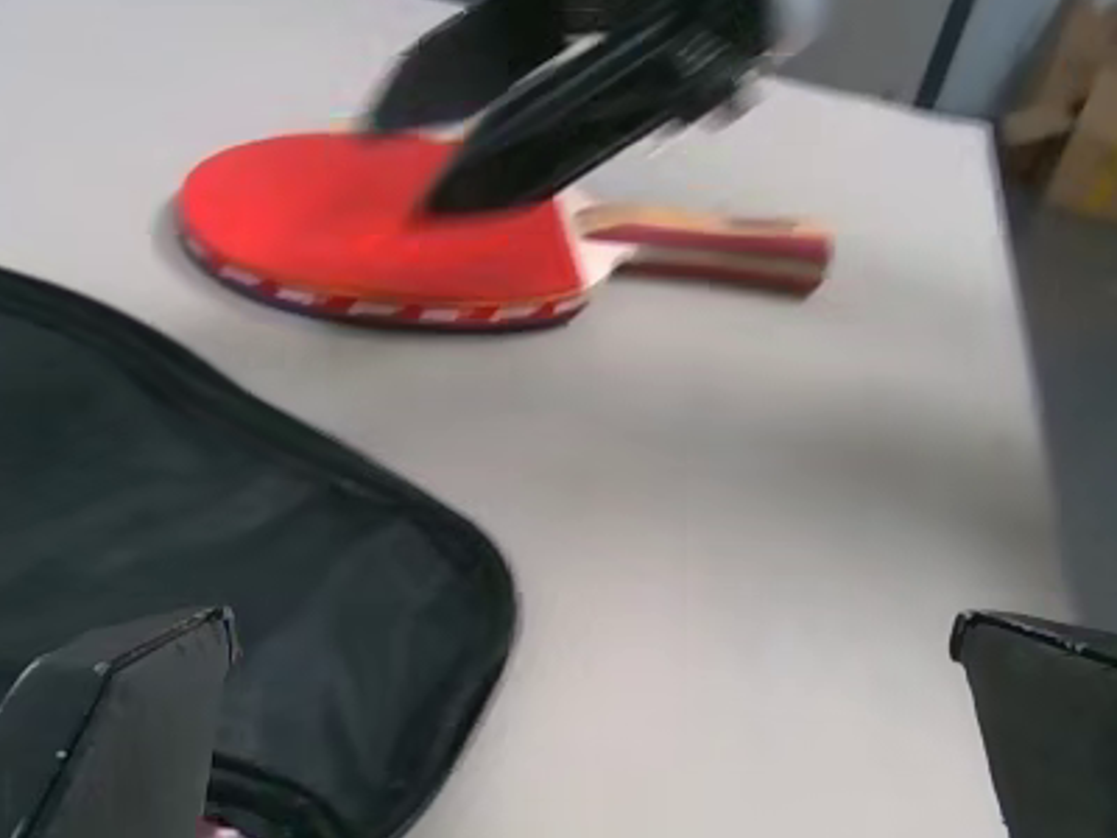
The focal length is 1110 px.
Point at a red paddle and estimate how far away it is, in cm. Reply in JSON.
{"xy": [431, 275], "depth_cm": 38.4}
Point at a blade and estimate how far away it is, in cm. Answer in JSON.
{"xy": [467, 60], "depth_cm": 31.9}
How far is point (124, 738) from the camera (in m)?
0.08
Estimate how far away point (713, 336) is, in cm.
40.6
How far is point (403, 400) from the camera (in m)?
0.35
